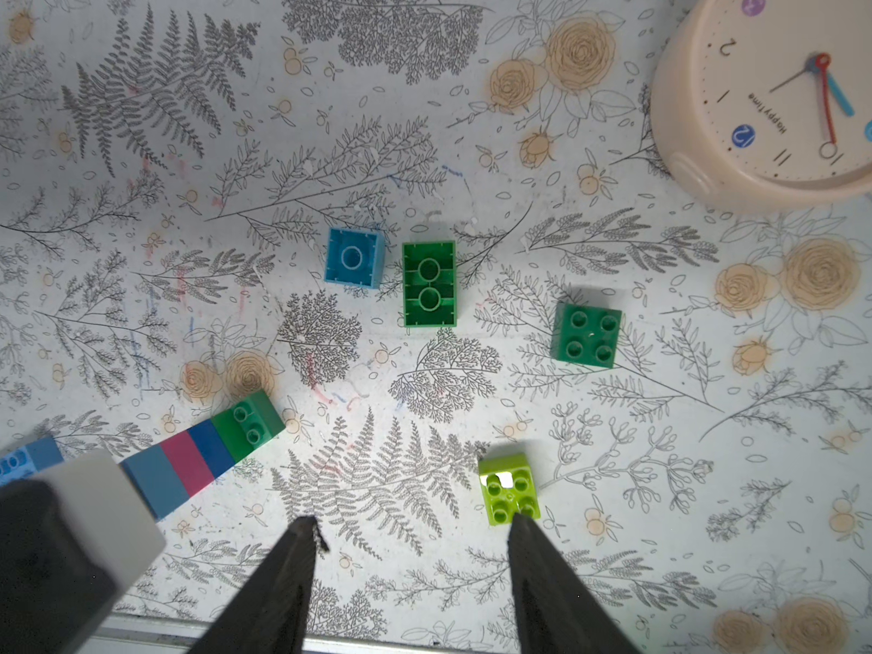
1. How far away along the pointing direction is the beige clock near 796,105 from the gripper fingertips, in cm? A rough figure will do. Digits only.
15
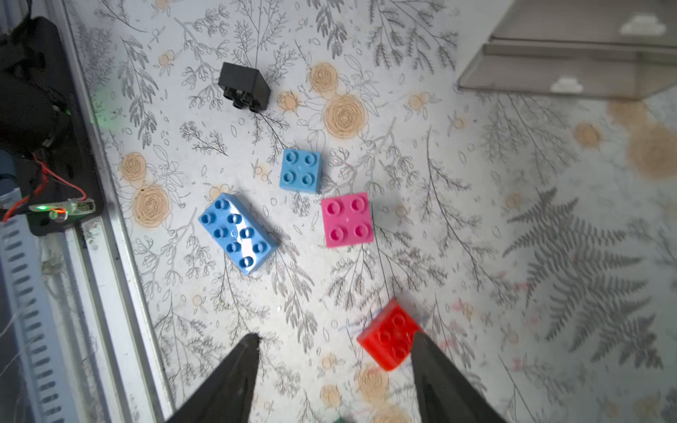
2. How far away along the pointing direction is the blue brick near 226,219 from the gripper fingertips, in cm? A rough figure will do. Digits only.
11
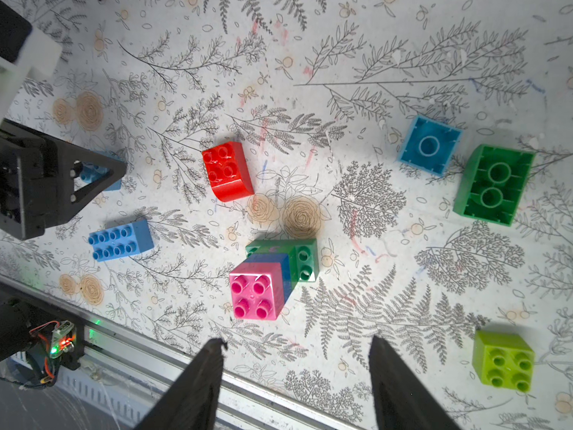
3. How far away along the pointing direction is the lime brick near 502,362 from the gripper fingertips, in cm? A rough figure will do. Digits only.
6
